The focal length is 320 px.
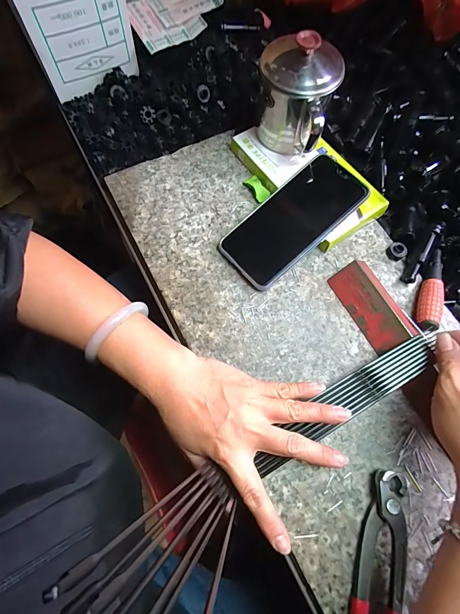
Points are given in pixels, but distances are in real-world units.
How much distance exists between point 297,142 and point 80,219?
1.053 metres

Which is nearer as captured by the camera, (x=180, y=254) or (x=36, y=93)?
(x=180, y=254)

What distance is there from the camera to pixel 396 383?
0.285 m

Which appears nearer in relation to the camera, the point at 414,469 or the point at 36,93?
the point at 414,469

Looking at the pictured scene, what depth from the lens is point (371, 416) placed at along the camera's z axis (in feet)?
0.986

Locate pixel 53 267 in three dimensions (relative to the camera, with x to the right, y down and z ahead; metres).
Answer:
(-0.150, -0.034, 0.275)

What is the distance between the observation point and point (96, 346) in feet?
0.894

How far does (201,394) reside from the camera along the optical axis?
26.9 cm

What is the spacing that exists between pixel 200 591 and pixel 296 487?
0.790ft

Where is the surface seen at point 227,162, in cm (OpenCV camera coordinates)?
(-0.3, -17.8, 39.9)

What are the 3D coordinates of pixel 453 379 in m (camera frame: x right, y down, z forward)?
(0.170, 0.055, 0.246)

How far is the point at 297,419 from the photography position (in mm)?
272

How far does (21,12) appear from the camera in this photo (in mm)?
335

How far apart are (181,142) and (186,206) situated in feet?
0.320

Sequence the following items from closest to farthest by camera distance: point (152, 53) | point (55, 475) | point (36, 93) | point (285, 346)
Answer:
point (55, 475) → point (285, 346) → point (152, 53) → point (36, 93)

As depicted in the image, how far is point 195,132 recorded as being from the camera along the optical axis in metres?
0.410

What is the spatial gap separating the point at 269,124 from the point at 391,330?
0.262 metres

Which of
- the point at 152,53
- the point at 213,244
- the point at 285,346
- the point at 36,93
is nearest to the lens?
the point at 285,346

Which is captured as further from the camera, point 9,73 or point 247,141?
point 9,73

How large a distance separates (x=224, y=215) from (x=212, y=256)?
5.6cm

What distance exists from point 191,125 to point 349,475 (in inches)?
16.69

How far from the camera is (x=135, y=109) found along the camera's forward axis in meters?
0.411

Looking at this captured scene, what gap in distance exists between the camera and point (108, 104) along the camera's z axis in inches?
16.28
